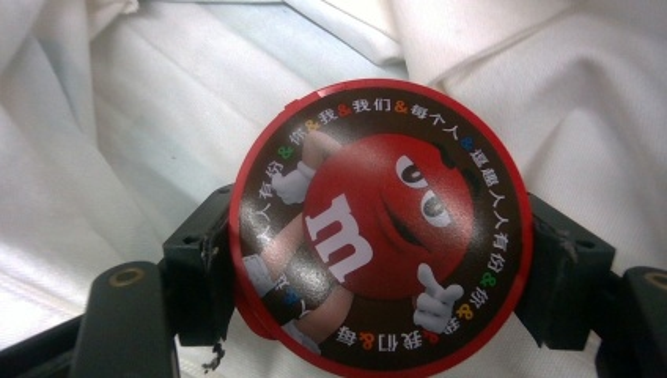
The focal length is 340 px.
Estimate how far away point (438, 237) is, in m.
0.077
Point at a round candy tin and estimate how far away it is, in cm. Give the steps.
Pixel: (381, 235)
Endpoints: (230, 227), (530, 227)
Span in pixels = 530 - 230 = 300 px
True span ≈ 6.8 cm
Depth = focal length · true span / span in pixels = 340 · 6.8 / 300 = 7.7 cm
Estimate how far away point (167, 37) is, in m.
0.185
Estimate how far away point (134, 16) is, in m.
0.185
